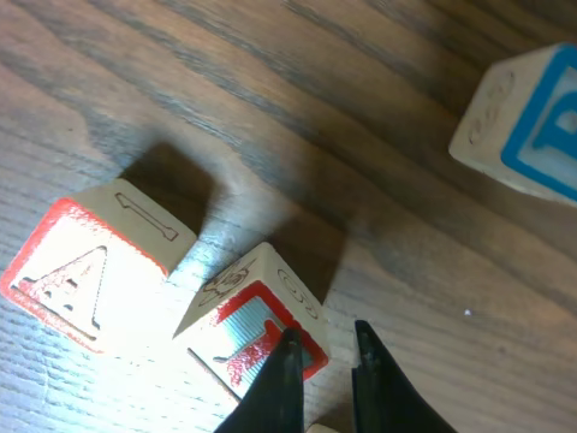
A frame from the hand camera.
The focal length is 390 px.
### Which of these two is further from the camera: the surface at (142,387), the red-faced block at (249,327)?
surface at (142,387)

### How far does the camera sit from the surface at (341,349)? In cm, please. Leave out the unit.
13.0

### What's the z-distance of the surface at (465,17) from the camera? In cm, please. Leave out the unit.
10.7

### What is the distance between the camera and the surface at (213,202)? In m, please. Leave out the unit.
0.119

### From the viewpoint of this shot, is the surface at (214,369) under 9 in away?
Yes.

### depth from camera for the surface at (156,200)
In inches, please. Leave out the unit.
4.7

